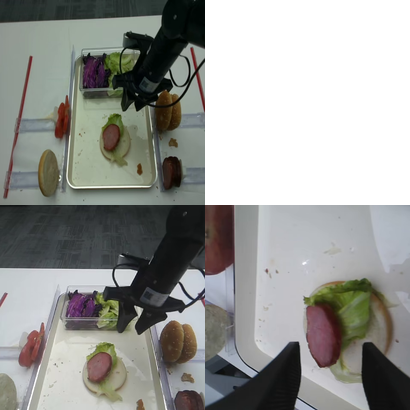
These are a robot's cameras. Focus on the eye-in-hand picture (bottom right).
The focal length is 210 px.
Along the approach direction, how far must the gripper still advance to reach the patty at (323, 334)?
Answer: about 53 millimeters
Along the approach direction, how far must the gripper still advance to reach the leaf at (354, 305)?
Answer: about 47 millimeters
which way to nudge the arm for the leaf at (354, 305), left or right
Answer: right
